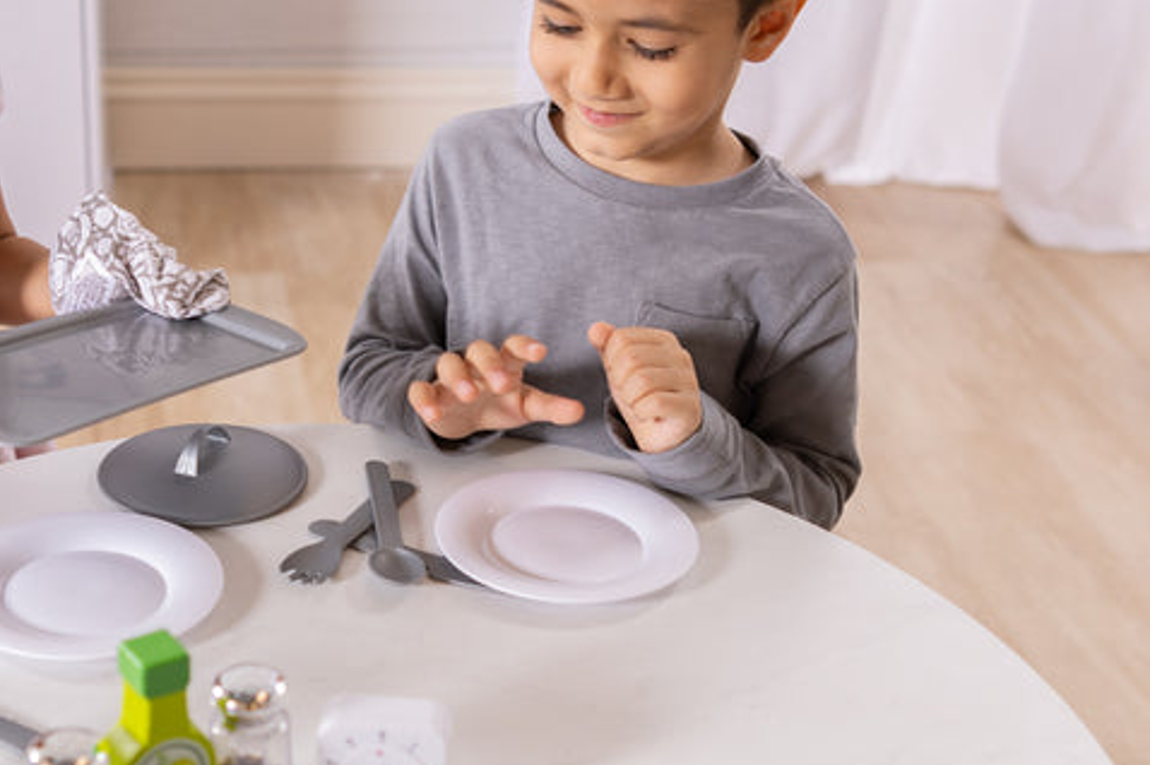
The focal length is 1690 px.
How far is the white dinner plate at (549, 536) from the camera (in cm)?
109.2
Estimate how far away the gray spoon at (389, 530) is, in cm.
105.7
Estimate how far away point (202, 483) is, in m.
1.140
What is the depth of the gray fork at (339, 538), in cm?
105.3
